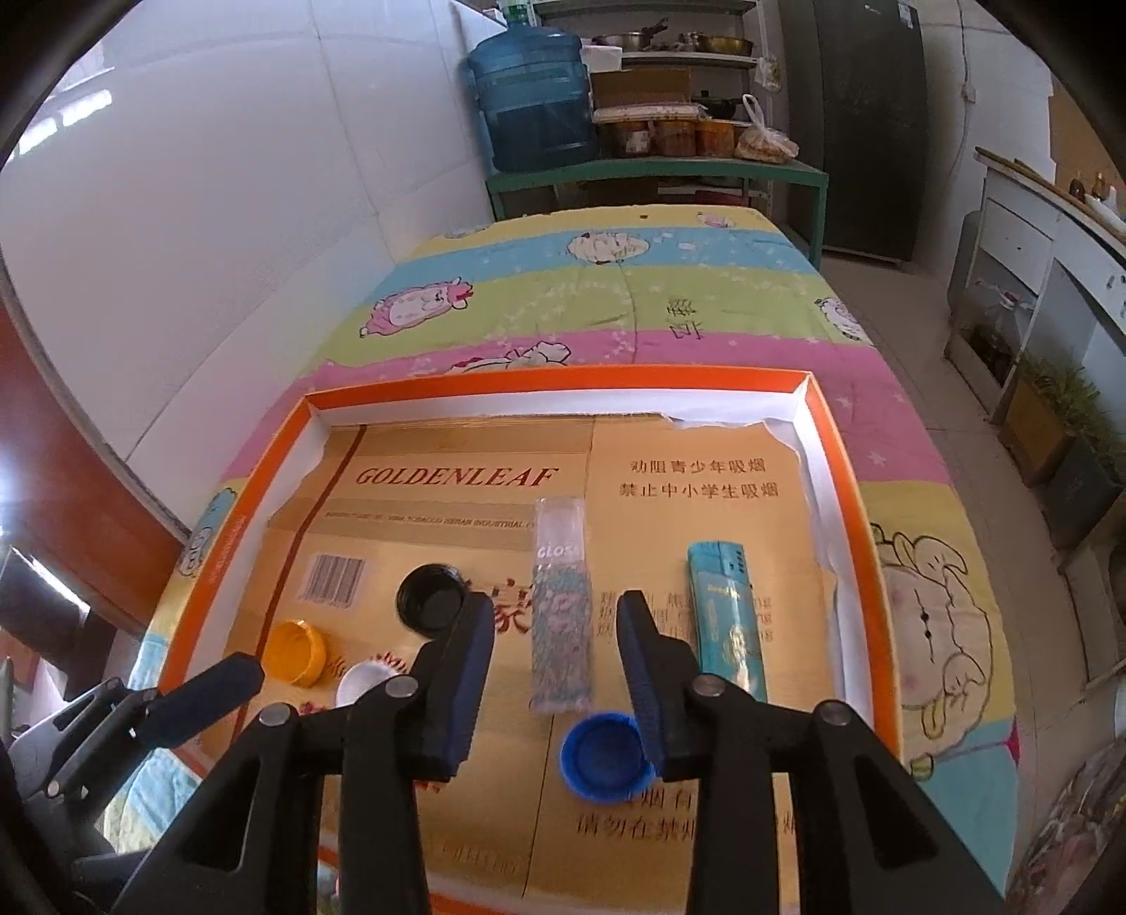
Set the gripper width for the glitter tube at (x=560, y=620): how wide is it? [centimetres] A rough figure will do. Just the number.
2
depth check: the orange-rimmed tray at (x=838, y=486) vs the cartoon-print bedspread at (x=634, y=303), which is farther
cartoon-print bedspread
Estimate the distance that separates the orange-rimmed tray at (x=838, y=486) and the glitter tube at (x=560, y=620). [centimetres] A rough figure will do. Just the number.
12
